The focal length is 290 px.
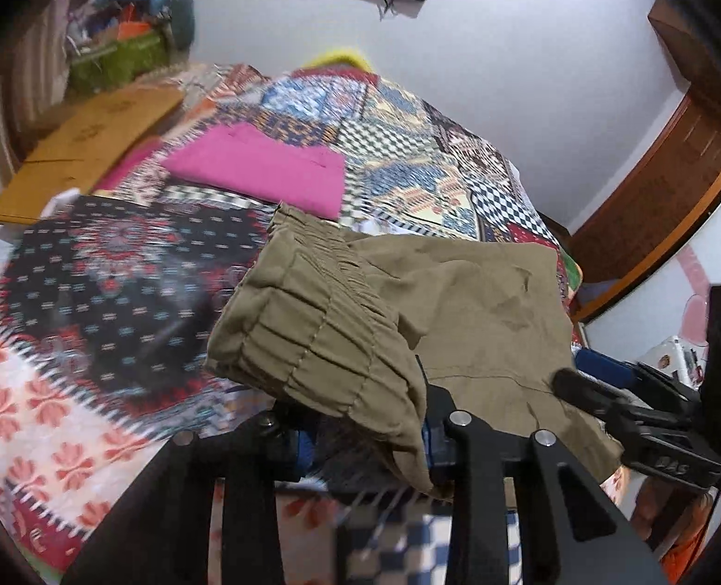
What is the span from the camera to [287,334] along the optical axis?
0.07m

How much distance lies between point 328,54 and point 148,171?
1.28 m

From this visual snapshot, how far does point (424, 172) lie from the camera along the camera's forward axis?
37.3 centimetres

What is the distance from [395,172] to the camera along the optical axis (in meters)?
0.40

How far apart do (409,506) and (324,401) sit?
0.11 meters

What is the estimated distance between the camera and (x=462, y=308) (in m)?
0.21

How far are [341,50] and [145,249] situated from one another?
1447mm

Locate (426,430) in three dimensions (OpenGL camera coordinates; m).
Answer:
(0.019, -0.041, -0.077)

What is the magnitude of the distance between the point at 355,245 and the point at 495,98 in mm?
1635

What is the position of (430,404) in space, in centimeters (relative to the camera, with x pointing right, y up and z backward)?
(2.3, -3.7, -8.7)

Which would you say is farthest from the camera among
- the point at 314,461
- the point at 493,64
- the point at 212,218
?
the point at 493,64

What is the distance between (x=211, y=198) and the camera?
0.939ft

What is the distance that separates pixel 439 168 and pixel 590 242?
2.11 metres

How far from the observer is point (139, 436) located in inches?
5.18

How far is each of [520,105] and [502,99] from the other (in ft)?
0.42

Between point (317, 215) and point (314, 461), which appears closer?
point (314, 461)

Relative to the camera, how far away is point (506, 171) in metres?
0.57

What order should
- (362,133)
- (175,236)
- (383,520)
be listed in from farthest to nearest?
(362,133), (175,236), (383,520)

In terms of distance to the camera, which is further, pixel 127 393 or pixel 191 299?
pixel 191 299

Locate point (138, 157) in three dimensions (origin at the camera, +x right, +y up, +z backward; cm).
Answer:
(-32.7, 19.8, -28.9)

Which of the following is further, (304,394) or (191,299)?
(191,299)

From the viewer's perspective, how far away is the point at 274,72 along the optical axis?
110.9 centimetres

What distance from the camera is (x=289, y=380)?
0.07 meters
